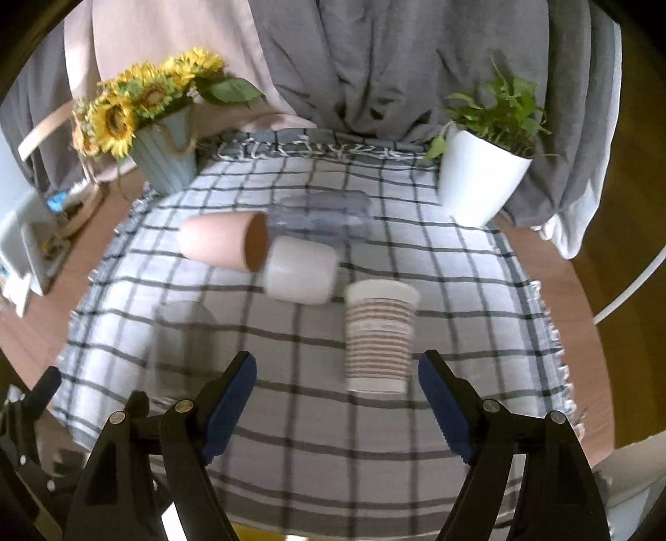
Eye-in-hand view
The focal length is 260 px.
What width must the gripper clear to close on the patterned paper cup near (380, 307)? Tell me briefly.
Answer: Probably around 0.059 metres.
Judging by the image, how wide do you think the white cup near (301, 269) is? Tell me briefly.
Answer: Around 0.069 metres, I'd say.
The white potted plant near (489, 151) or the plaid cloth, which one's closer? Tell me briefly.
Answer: the plaid cloth
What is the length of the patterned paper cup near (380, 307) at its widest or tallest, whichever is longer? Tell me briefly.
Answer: About 0.095 metres.
